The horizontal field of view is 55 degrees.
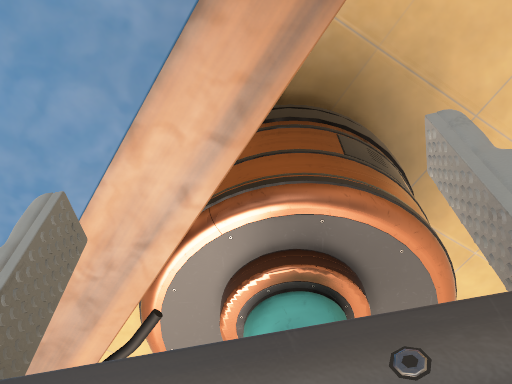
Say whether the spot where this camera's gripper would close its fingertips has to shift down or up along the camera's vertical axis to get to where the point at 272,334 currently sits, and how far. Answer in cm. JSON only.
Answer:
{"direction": "down", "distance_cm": 2.3}

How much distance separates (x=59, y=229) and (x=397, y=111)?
1.109m

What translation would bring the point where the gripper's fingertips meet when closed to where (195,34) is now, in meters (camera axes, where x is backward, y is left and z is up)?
(-0.170, 0.036, 0.100)

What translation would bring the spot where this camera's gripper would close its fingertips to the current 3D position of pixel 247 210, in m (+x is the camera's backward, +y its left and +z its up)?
(-0.625, 0.010, -0.033)

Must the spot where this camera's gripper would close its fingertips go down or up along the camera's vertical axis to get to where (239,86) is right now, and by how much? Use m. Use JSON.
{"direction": "up", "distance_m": 0.070}

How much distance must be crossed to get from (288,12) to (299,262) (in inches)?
20.46

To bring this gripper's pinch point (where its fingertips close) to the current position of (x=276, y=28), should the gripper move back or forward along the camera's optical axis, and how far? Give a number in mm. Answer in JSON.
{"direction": "forward", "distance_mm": 169}

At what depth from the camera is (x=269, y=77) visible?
13.30 inches

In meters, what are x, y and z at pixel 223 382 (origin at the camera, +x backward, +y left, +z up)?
(-0.061, 0.004, -0.024)

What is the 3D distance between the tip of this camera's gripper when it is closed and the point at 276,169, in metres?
0.681

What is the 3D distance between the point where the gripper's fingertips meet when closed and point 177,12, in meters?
0.197

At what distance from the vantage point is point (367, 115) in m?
1.165

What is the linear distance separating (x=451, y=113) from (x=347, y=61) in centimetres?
101.0

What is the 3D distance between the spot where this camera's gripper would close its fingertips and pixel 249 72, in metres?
0.199

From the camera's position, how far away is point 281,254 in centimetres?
80.2

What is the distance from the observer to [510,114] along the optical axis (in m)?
1.169

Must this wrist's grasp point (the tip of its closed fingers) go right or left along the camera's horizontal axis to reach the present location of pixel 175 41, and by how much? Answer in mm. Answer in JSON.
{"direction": "left", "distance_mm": 49}

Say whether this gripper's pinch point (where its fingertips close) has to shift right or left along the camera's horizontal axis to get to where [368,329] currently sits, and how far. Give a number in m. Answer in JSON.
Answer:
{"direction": "right", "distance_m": 0.018}

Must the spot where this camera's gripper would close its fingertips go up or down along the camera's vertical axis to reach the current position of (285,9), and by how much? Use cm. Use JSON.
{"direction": "up", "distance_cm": 11.4}

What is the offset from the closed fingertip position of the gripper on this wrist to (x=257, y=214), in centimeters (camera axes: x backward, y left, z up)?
(-62.7, -0.6, -3.9)
